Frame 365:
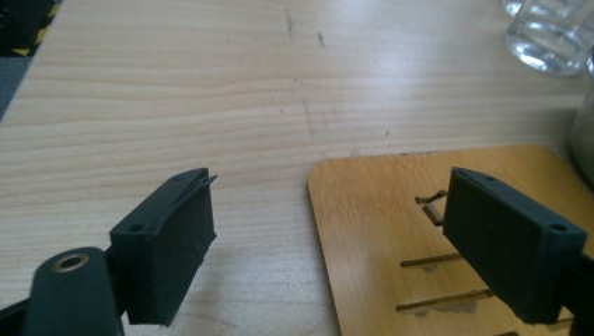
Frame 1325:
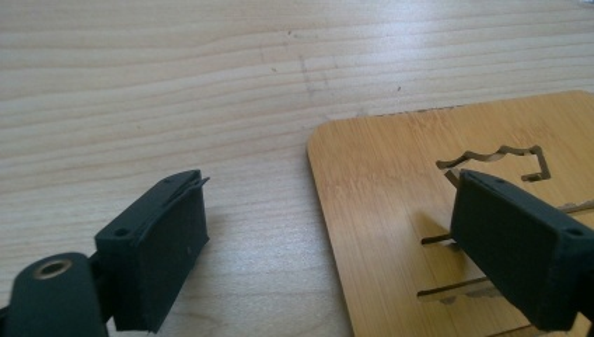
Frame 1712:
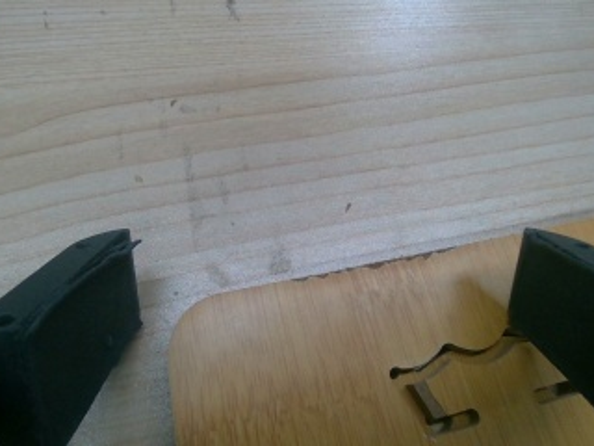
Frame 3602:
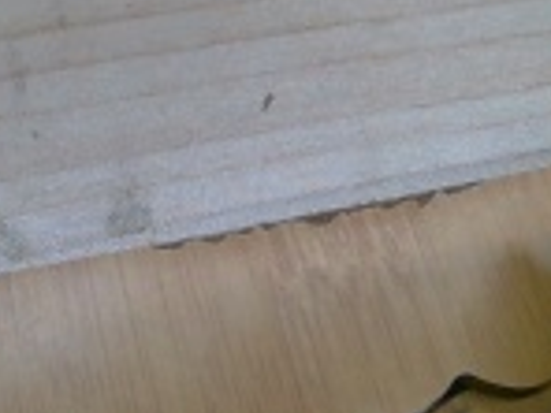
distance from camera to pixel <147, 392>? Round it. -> 9cm
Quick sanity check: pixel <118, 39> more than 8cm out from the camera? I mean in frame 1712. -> Yes
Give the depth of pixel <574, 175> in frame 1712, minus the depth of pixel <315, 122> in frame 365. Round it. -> -4cm
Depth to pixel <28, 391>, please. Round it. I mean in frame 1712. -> 6cm
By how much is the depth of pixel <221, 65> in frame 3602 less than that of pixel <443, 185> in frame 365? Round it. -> 3cm
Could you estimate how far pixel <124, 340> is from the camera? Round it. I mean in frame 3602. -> 9cm
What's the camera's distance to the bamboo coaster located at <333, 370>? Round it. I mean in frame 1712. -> 9cm
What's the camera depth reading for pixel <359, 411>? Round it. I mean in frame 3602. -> 10cm
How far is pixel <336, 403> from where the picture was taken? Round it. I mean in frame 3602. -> 10cm
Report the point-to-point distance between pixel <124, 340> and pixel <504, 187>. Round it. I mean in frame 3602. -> 5cm
